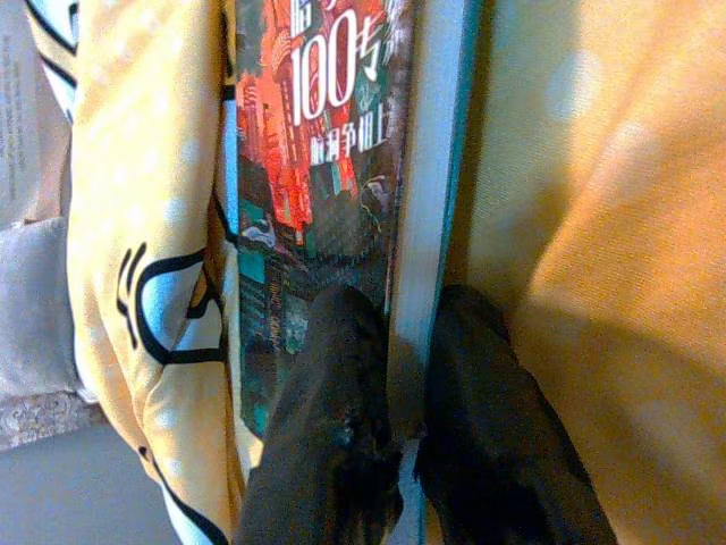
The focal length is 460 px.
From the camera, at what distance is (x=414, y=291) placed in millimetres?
77

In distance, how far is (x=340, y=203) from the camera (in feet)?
0.336

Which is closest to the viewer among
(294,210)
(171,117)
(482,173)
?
(482,173)

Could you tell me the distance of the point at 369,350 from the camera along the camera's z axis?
0.231 ft

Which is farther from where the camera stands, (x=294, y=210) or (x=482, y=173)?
(x=294, y=210)

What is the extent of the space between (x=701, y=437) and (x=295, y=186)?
103 millimetres

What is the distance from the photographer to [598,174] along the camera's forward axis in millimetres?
74

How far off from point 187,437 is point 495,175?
0.177 meters

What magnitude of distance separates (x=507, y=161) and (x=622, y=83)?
2.2cm

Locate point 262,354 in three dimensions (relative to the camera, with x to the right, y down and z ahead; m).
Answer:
(-0.037, 0.031, 0.173)

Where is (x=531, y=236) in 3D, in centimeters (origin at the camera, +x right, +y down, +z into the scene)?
(3.2, -0.7, 8.7)

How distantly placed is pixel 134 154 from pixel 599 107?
181 millimetres

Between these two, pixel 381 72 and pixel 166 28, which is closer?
pixel 381 72

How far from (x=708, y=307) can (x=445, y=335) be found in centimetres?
3.9

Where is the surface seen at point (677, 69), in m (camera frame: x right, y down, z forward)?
(0.044, -0.028, 0.064)

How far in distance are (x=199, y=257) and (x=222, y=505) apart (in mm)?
118

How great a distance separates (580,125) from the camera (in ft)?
0.254

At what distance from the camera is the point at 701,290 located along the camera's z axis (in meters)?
0.069

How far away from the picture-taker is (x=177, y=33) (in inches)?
7.36

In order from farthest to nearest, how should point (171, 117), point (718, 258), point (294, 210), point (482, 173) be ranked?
point (171, 117) → point (294, 210) → point (482, 173) → point (718, 258)

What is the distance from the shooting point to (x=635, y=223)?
7.2 centimetres

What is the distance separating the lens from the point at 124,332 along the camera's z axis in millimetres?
200
